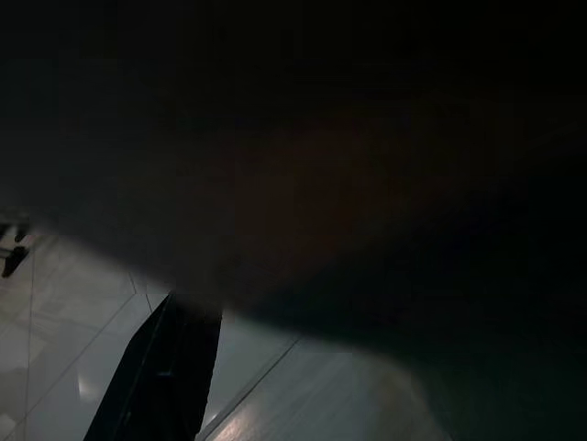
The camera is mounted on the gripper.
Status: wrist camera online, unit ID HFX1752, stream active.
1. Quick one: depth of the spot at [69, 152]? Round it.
About 6 centimetres
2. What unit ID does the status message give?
HFX1752
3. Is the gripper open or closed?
It can't be told from this photo, because the view is too dark and blocked to make out both jaws.
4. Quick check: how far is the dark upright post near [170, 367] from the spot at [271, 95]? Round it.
About 6 centimetres
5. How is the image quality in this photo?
It is very dark and blurry, with most of the view blocked.
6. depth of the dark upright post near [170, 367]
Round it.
About 8 centimetres
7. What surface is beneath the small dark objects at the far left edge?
A pale tiled floor
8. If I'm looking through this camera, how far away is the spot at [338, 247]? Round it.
About 7 centimetres
